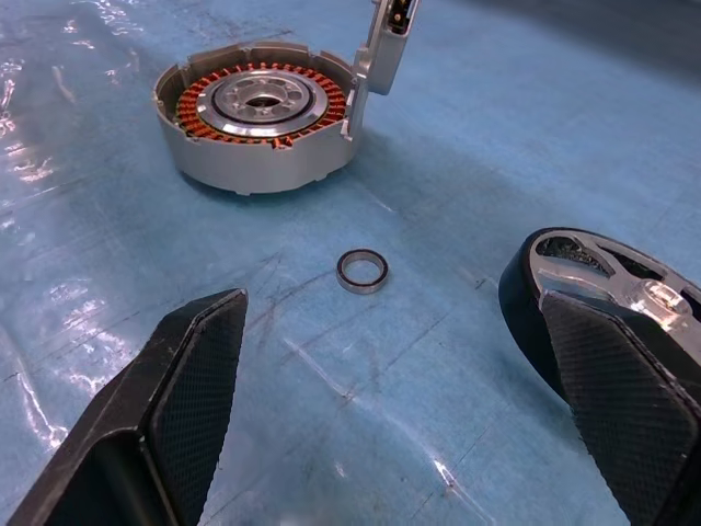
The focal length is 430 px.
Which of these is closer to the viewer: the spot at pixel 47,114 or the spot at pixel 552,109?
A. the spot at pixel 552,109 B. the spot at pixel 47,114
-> B. the spot at pixel 47,114
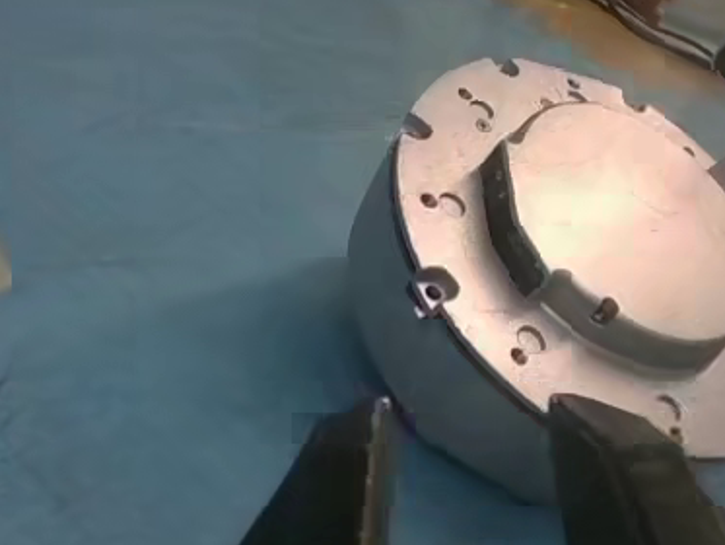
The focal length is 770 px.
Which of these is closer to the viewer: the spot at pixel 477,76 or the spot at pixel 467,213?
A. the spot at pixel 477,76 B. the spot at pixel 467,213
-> B. the spot at pixel 467,213
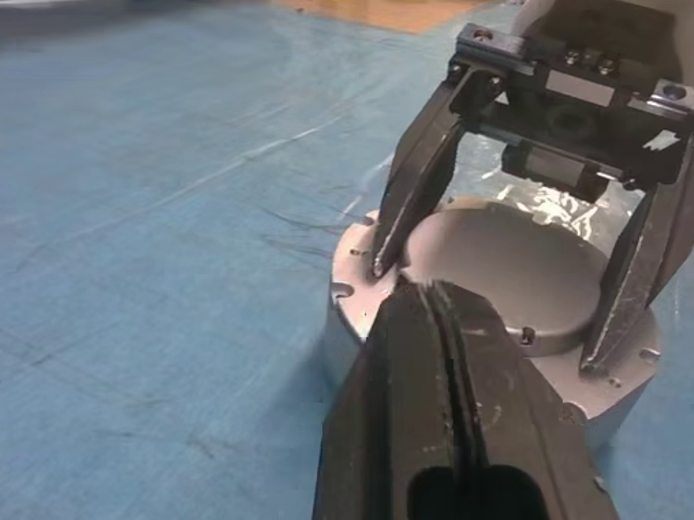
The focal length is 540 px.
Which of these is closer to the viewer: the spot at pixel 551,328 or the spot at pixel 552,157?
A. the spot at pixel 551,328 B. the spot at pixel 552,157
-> A. the spot at pixel 551,328
